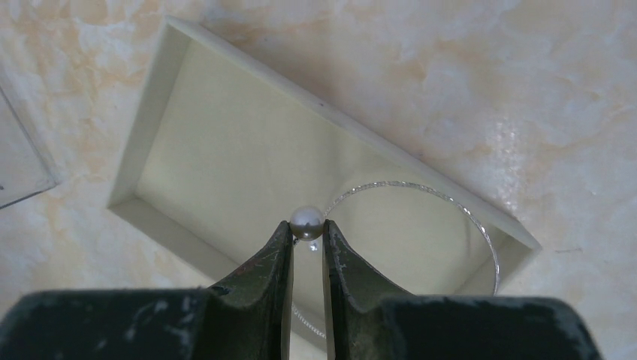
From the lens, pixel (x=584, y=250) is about 18.1 centimetres away.
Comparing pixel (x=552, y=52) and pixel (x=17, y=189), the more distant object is pixel (x=17, y=189).
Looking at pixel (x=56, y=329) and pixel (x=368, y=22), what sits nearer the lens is pixel (x=56, y=329).
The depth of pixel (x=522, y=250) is 17.1 centimetres.
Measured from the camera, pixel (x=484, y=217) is 17.7 centimetres away.
